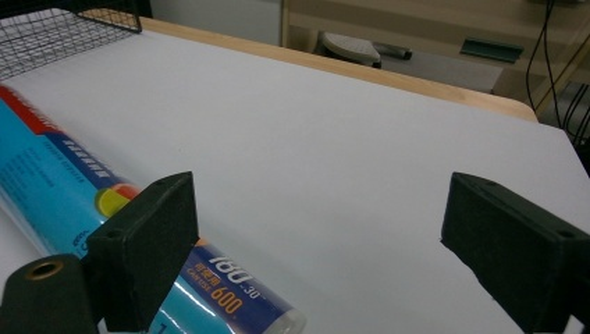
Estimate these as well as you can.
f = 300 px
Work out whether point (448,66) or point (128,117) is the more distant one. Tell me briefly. Point (448,66) is further.
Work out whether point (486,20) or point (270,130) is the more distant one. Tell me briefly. Point (486,20) is further.
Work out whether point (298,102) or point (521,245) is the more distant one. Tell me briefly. Point (298,102) is further.
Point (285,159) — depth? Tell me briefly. The depth is 270mm.
